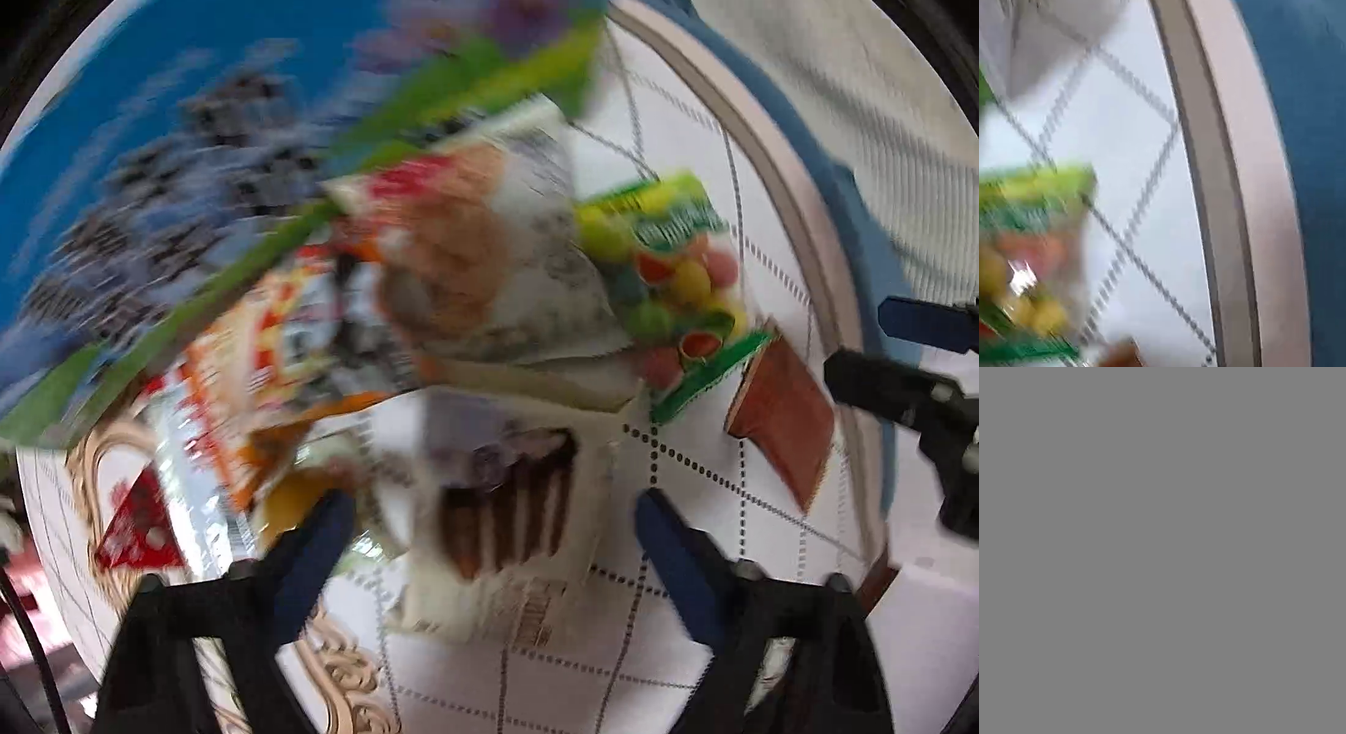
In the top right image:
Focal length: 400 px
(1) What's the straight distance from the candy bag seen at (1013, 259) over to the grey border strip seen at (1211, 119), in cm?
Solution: approximately 11.2 cm
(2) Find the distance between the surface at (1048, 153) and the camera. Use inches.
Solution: approximately 7.3 in
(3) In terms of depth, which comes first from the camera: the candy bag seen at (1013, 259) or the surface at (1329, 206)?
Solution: the candy bag seen at (1013, 259)
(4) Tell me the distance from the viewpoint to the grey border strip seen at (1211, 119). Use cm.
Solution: approximately 18.7 cm
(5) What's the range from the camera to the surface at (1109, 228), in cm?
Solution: approximately 17.2 cm
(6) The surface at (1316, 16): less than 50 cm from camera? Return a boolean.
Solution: true
